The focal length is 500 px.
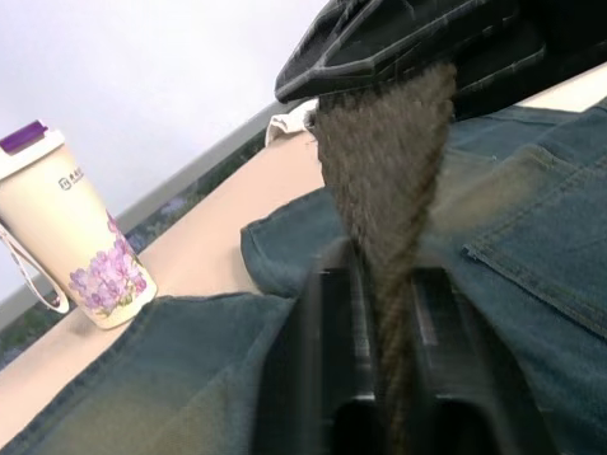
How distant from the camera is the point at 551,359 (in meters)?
0.21

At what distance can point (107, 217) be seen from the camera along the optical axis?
431 millimetres

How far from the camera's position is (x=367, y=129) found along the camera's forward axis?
8.3 centimetres

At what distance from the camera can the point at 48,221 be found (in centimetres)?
39.4

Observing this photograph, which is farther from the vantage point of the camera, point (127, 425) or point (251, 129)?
point (251, 129)

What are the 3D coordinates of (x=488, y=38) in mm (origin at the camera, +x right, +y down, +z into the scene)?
(26, -27, 69)

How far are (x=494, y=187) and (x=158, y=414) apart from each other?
0.874 feet

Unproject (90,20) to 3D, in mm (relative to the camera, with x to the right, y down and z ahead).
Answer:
(-299, -291, 710)

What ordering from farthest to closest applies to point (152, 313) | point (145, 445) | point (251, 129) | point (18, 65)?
1. point (251, 129)
2. point (18, 65)
3. point (152, 313)
4. point (145, 445)

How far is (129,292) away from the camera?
0.43m

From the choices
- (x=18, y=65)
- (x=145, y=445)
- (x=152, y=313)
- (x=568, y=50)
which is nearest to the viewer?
(x=568, y=50)

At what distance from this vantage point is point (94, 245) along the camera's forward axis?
1.358 feet

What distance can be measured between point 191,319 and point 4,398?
0.19 m

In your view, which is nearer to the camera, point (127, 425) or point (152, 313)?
point (127, 425)

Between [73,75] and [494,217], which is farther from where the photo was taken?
[73,75]

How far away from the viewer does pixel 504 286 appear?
0.848 ft

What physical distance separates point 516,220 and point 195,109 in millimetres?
614

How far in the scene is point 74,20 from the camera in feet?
2.27

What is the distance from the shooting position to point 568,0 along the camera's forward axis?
0.06 metres

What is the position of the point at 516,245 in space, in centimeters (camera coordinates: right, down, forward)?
(12.3, 1.1, 28.3)

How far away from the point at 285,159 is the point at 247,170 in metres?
0.06

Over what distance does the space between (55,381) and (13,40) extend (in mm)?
463

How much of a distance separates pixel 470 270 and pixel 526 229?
0.148 ft
